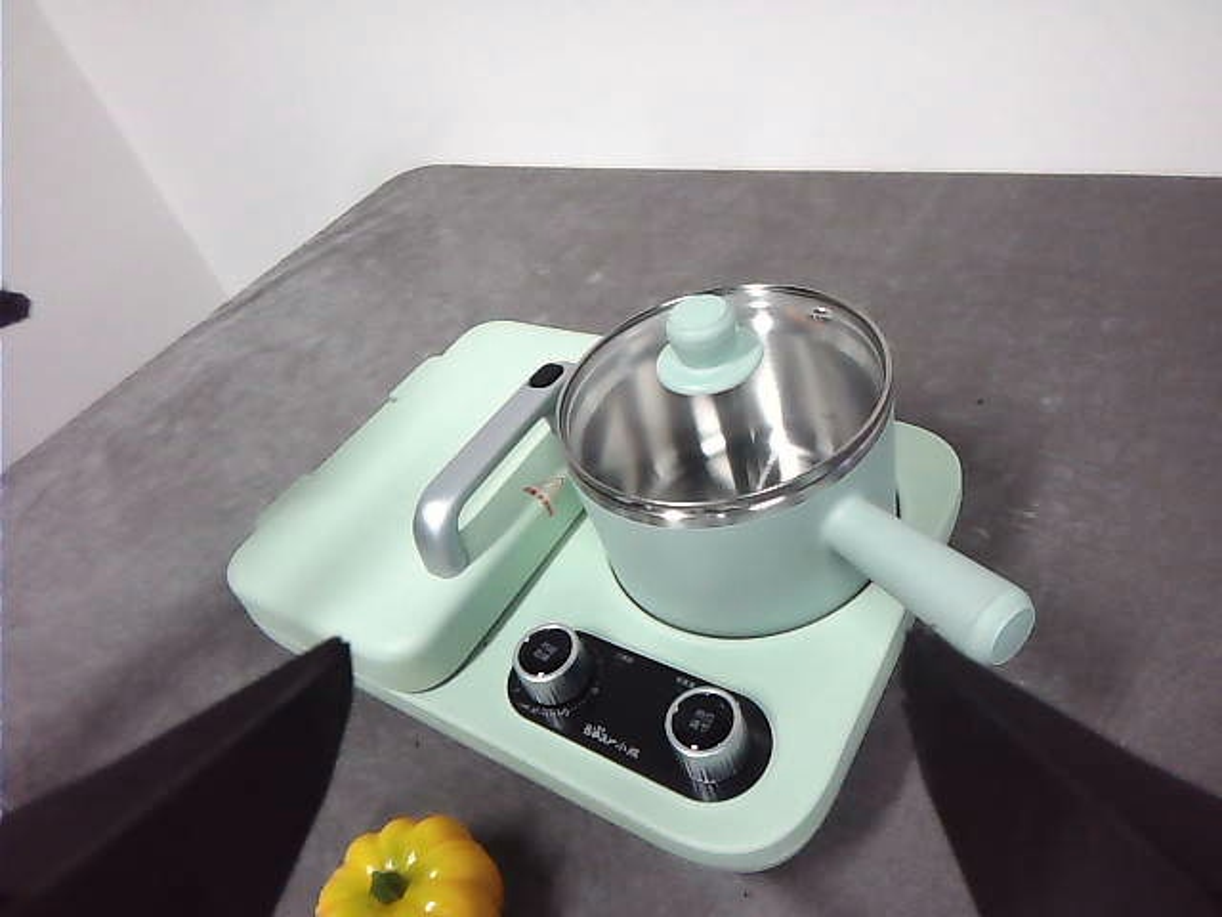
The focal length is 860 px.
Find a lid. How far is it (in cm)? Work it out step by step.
Location: (732, 400)
Endpoints: (567, 452), (889, 353)
Size in the image = √((889 − 567)² + (452 − 353)²) = 337 px
Real size ≈ 15.2 cm
Distance = focal length × real size ÷ size in the image = 860 × 15.2 ÷ 337 = 38.8 cm
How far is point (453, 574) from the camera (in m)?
0.431
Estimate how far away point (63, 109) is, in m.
1.277
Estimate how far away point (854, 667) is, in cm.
37.6
